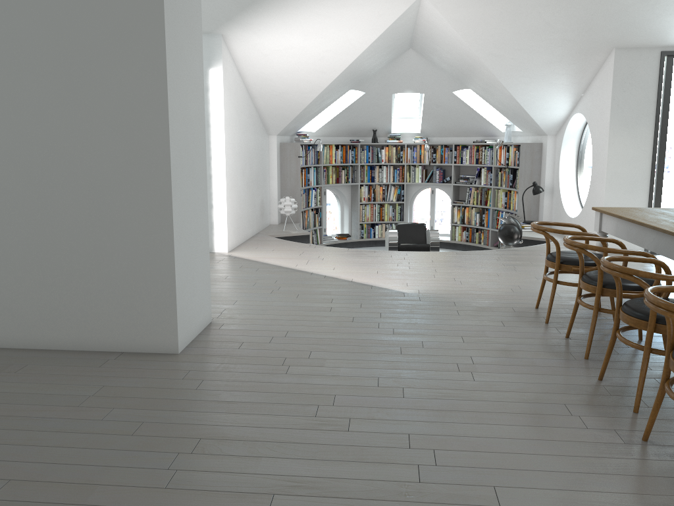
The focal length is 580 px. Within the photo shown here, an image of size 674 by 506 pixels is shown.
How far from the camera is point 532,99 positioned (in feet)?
26.6

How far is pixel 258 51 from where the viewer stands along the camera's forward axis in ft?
23.6

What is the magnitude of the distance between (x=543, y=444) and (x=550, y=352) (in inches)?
49.3

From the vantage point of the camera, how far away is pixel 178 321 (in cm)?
374

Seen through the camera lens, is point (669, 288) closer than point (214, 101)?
Yes

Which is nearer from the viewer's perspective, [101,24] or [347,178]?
[101,24]

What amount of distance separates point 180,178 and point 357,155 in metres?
7.84

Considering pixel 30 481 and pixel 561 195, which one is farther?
pixel 561 195

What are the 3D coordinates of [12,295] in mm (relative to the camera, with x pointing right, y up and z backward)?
(-2105, -389, -3789)

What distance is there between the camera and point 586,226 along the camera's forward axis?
7706 millimetres

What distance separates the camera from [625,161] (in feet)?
23.0

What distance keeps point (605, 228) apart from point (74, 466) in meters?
4.23

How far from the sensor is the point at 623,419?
2.86 m

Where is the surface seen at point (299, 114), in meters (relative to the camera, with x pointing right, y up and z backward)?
(-0.57, 1.84, -8.85)

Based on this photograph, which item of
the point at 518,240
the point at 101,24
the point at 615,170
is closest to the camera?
the point at 101,24

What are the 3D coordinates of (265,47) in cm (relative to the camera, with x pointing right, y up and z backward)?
(-87, 229, -709)

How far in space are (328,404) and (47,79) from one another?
2.56 m

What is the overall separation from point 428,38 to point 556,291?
4135mm

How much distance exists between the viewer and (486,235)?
35.6ft

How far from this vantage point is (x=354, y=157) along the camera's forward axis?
37.2 feet

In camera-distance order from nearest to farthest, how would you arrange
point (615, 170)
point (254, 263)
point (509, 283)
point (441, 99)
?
1. point (509, 283)
2. point (254, 263)
3. point (615, 170)
4. point (441, 99)

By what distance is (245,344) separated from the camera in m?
3.92

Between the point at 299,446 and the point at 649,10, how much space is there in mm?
5973
